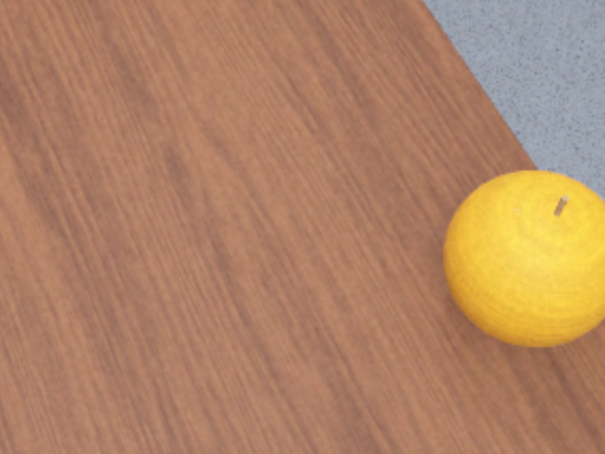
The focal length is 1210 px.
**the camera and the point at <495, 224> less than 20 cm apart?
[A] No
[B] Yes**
[A]

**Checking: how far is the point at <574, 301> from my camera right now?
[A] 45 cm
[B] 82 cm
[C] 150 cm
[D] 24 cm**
[A]

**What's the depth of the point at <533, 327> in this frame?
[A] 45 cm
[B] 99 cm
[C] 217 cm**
[A]

